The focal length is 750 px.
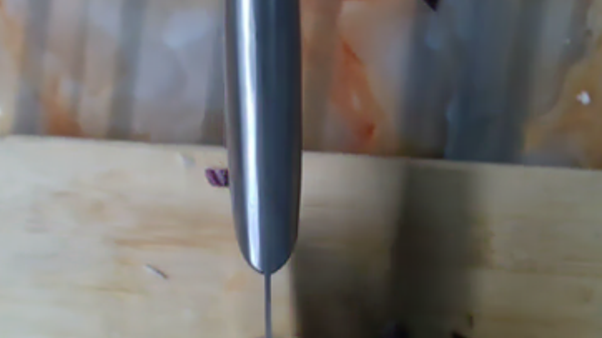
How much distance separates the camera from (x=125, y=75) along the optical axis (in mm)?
310

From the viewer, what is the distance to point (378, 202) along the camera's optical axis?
28.7 cm

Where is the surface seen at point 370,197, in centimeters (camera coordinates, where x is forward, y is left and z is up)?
(28.7, -2.6, -1.1)

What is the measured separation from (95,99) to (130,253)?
68 mm

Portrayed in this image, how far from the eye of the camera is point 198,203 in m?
0.290

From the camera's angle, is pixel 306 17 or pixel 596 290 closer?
pixel 596 290

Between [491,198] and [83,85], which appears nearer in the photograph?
[491,198]

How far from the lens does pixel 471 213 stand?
28.5 centimetres

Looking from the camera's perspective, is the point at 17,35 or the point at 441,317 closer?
the point at 441,317

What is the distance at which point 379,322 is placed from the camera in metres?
0.288

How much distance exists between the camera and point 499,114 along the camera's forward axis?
301 mm

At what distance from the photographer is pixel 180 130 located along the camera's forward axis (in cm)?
31.0

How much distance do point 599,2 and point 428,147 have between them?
0.086m

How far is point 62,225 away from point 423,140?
0.484ft

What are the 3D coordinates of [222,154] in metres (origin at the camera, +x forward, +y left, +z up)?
(0.289, 0.031, 0.006)

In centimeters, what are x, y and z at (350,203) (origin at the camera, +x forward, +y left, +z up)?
(28.7, -1.9, -1.3)

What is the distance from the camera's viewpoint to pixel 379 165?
0.287 metres

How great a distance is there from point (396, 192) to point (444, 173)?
0.019m

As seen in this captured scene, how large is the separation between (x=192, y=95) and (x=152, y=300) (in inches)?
3.32

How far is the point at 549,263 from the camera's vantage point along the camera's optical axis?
28.3 centimetres

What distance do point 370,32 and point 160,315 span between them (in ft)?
0.459
